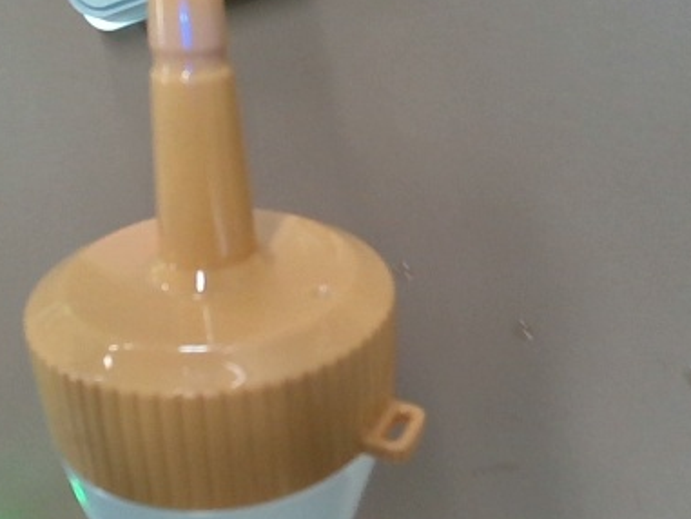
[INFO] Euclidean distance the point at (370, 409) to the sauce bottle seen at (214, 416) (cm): 2.2
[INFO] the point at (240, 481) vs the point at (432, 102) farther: point at (432, 102)
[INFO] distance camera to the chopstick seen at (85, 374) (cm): Not in view
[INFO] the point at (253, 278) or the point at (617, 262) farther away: point at (617, 262)
